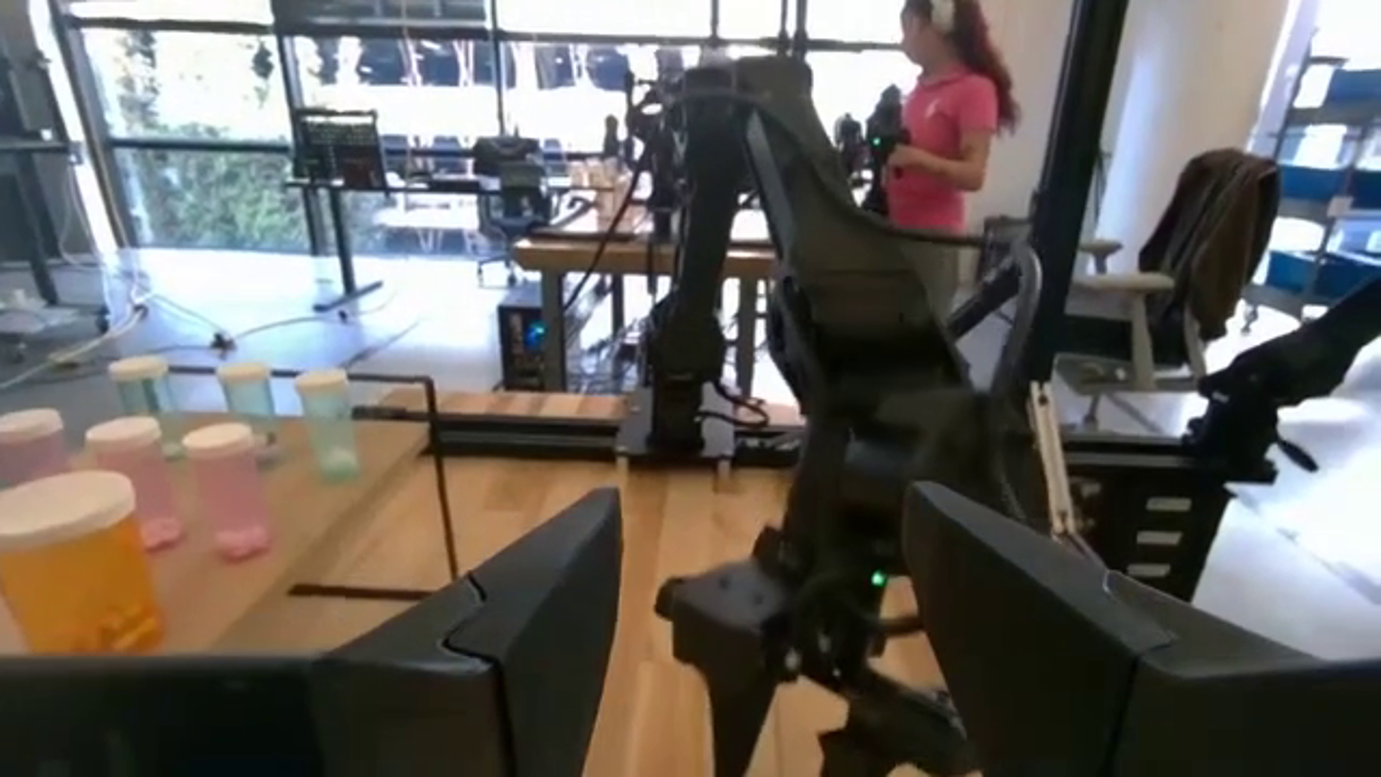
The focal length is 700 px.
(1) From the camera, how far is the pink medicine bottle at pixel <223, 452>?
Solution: about 12.1 in
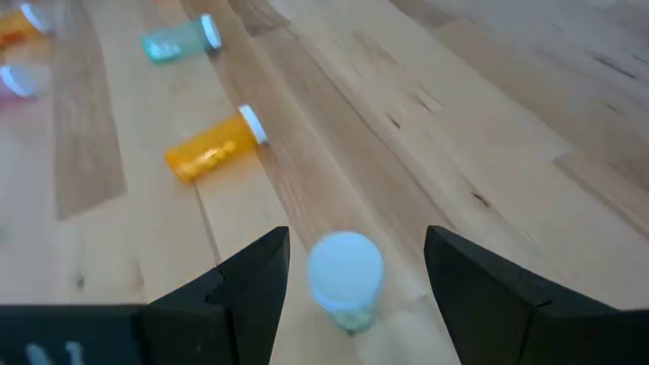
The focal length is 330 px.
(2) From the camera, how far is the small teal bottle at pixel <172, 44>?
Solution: about 11.4 in
